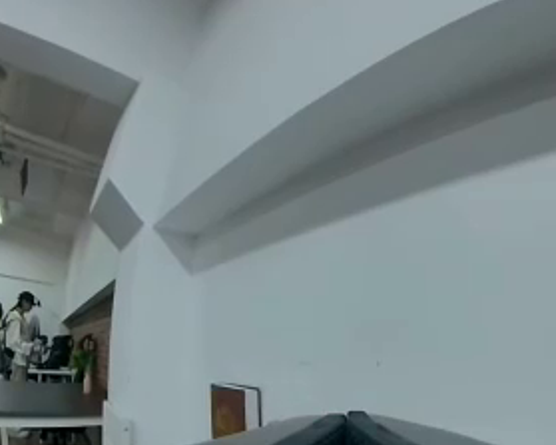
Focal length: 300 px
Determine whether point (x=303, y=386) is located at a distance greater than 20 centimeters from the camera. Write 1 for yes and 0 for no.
1

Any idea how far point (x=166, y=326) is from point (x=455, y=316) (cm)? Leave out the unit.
90.1

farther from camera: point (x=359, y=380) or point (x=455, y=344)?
point (x=359, y=380)

